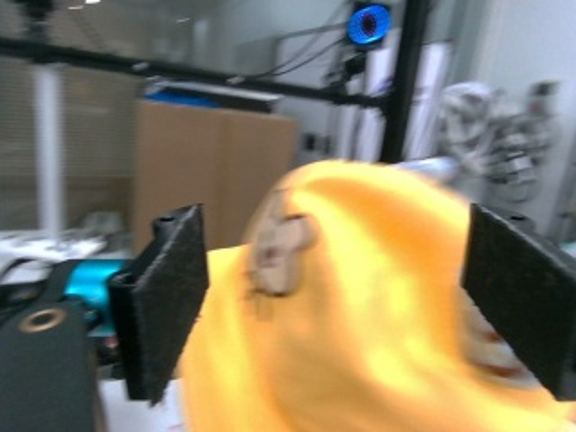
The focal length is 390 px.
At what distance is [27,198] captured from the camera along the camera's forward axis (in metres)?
2.073

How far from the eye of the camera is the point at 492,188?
10.749 feet

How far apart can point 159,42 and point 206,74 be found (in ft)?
5.041

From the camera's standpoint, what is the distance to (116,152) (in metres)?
2.108

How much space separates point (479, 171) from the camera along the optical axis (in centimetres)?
271.9

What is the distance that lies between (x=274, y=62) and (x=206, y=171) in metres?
1.263

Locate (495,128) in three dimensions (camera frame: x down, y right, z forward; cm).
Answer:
(-65.4, 155.6, 288.3)

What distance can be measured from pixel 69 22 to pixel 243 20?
100.8 centimetres

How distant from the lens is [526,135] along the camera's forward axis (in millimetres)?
2889

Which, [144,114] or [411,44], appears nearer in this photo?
[411,44]

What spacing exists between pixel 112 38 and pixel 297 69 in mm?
1080

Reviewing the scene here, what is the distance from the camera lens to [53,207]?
1.764 meters

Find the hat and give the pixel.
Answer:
[364,305]

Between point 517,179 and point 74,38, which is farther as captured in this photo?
point 517,179

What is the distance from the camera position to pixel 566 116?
9.335ft

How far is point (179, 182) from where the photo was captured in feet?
5.766

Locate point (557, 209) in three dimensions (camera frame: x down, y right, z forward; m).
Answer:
(-0.048, 2.036, 2.899)

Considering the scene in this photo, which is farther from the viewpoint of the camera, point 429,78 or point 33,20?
point 429,78
